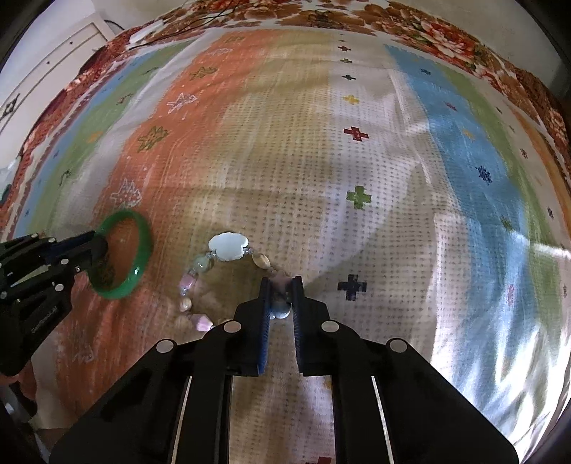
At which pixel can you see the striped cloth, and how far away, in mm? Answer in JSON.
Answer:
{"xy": [357, 161], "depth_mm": 144}

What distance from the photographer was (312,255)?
0.12 m

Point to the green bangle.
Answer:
[137, 264]

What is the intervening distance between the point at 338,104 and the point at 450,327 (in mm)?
201

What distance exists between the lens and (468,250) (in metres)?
0.11

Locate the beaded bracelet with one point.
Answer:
(214, 275)

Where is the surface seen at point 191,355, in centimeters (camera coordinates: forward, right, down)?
(6.4, -3.3, 4.4)

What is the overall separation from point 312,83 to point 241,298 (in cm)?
21.6

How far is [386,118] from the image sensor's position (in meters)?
0.17

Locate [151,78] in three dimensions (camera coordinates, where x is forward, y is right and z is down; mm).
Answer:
(240, -217, -254)

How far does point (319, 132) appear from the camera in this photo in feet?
0.52

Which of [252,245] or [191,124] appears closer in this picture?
[252,245]

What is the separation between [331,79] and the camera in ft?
0.64

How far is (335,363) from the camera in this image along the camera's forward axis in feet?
0.20

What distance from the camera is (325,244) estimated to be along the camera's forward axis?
123mm

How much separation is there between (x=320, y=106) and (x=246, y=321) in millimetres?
181

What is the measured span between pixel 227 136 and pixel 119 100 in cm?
26.9

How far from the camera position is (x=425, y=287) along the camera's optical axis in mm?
107

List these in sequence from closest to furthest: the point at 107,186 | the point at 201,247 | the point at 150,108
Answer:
1. the point at 201,247
2. the point at 107,186
3. the point at 150,108

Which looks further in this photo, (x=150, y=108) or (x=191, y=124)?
(x=150, y=108)
